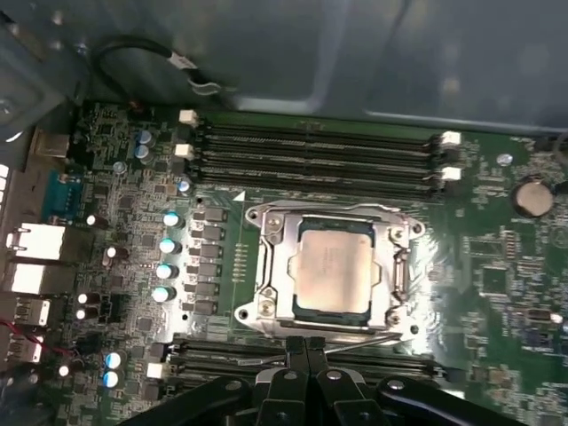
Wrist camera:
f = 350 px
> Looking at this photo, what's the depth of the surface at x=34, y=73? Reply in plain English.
The camera is 144 mm from the surface at x=34, y=73.
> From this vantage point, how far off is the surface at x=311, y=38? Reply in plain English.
The camera is 152 mm from the surface at x=311, y=38.
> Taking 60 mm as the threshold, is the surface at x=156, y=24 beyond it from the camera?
Yes.
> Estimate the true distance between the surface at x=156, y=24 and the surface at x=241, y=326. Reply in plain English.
Straight line: 152 mm.
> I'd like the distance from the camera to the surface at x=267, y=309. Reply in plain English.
About 189 mm from the camera.
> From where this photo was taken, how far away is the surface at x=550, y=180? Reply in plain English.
Around 207 mm.
